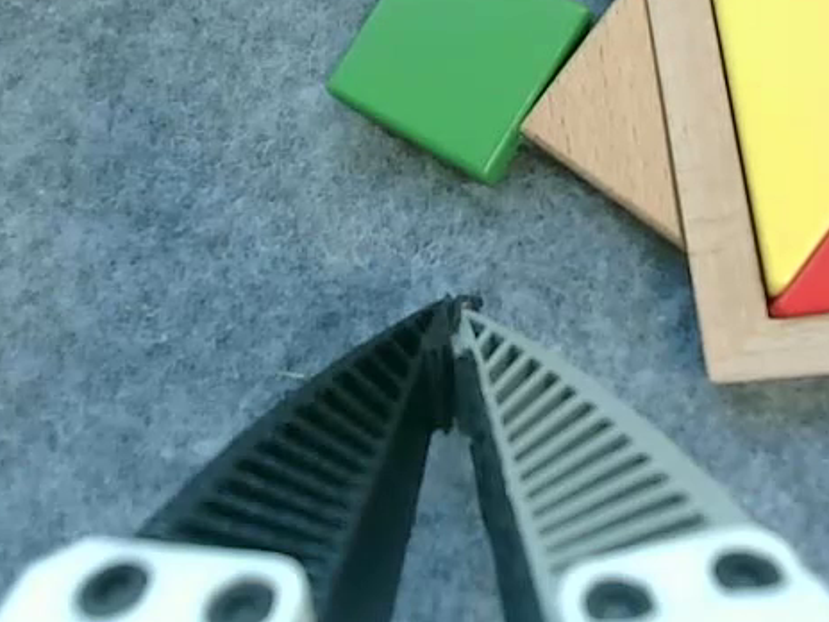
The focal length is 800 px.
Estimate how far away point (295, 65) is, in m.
0.17
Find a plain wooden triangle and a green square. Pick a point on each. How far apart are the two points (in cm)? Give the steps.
Plain wooden triangle: pixel (613, 115), depth ≈ 13.8 cm
Green square: pixel (460, 52), depth ≈ 14.5 cm
Gap across the image ≈ 2.9 cm
Depth gap = 14.5 − 13.8 = 0.7 cm
Straight-line distance = √(gap across the image² + depth gap²) = √(2.9² + 0.7²) = 3.0 cm
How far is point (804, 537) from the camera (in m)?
0.13
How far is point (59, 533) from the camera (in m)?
0.16
